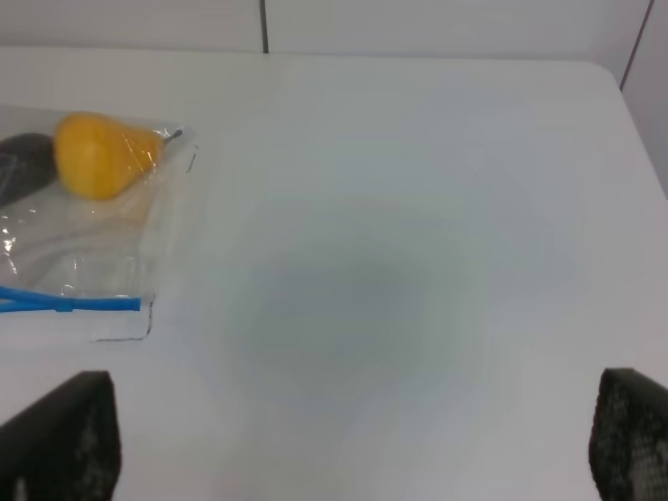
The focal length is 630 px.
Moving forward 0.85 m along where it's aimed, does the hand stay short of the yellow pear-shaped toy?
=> no
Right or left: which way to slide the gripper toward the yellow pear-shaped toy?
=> left
